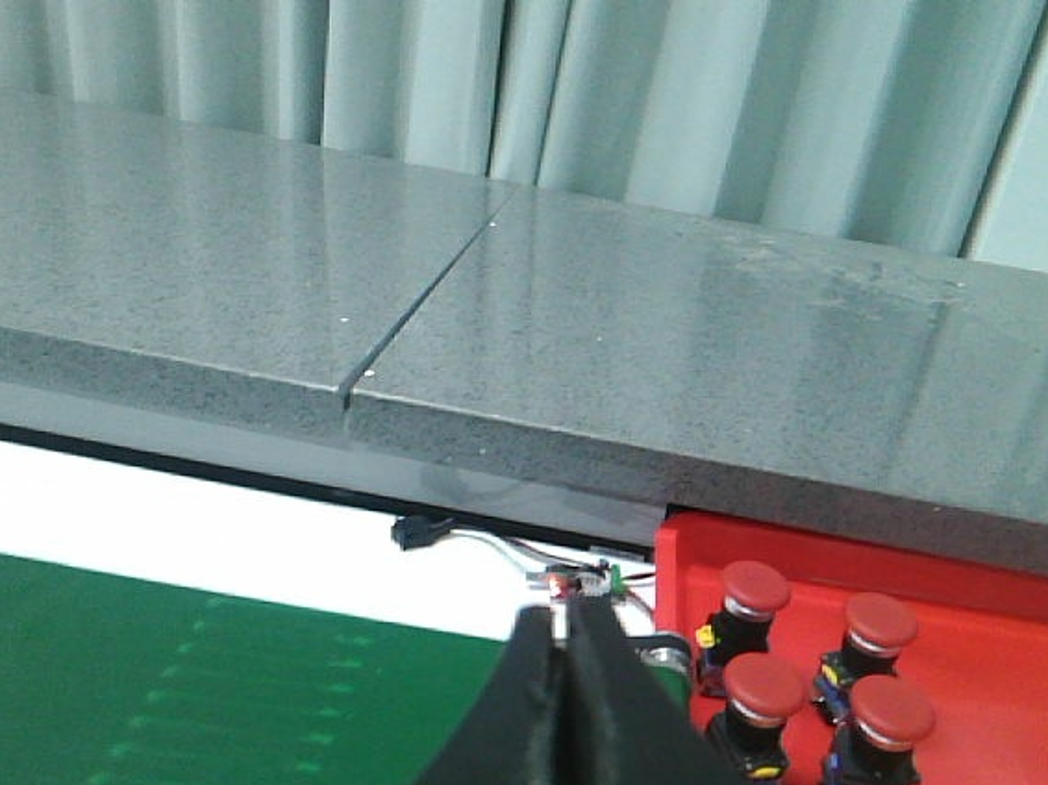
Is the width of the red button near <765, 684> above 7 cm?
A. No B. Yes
A
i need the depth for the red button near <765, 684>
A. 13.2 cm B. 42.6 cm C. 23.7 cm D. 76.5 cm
B
